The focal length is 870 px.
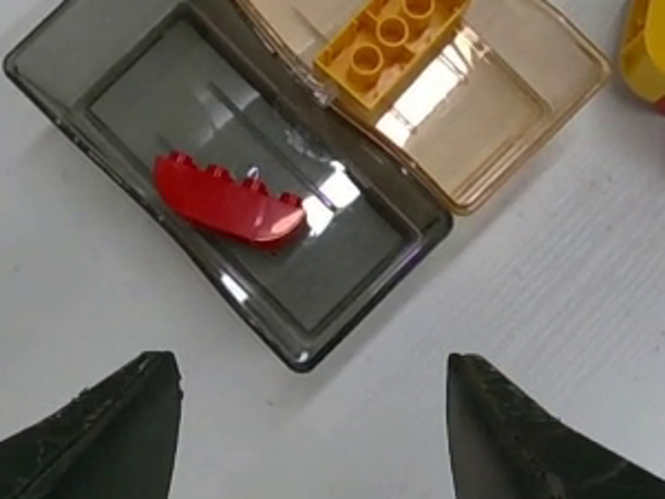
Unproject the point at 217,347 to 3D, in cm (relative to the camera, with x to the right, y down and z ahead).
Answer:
(-4.9, 4.2, 37.1)

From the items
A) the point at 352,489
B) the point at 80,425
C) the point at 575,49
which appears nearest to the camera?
the point at 80,425

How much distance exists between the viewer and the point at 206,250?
376mm

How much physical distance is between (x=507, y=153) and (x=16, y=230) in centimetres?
21.5

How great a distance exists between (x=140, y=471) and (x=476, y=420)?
0.049 metres

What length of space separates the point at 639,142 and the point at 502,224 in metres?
0.070

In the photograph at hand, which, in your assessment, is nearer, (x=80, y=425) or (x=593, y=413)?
(x=80, y=425)

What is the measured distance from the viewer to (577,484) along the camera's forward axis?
0.086 metres

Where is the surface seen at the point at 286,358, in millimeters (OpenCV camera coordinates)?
(-16, 39, 306)

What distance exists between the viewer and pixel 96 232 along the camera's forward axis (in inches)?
14.80

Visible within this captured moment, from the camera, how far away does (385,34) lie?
36.4 cm

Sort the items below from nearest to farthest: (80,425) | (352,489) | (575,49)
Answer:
(80,425)
(575,49)
(352,489)

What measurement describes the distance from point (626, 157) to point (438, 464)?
6.15 inches

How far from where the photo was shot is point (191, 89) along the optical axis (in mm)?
380

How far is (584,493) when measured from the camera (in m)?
0.084

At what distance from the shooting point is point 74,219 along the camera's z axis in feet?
1.235

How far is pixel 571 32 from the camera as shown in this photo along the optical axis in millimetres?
316

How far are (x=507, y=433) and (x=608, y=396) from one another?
285 mm

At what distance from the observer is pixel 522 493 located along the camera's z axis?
3.38 inches

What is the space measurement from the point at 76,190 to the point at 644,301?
25.1 centimetres

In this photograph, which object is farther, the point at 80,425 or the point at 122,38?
the point at 122,38

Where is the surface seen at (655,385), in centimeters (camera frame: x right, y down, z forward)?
(13.9, 5.9, 36.8)
